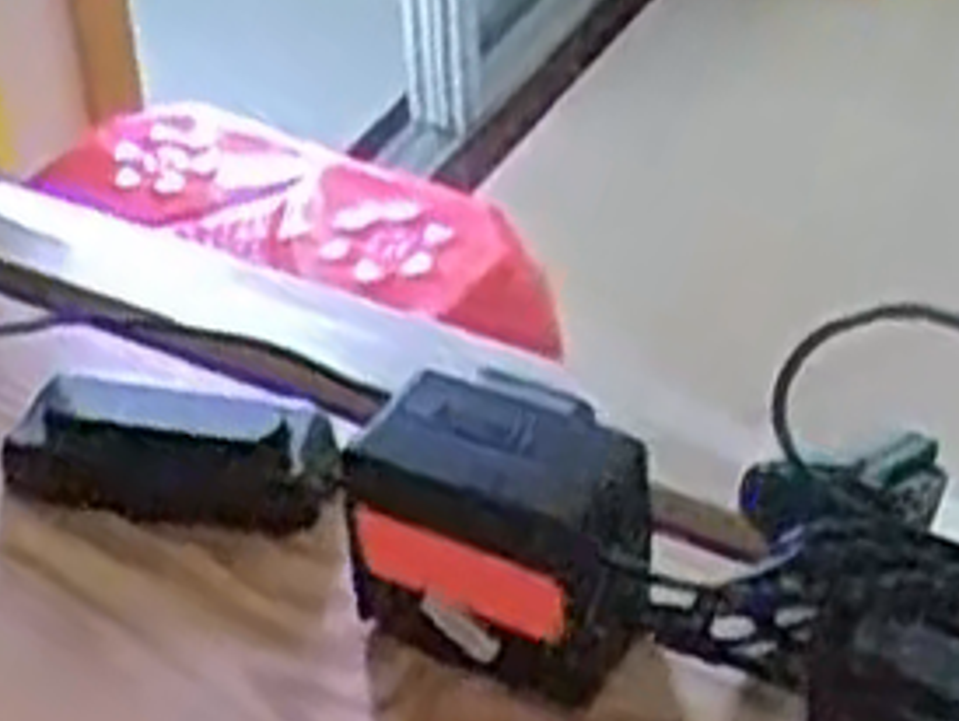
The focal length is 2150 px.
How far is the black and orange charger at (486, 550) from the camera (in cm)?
61.2
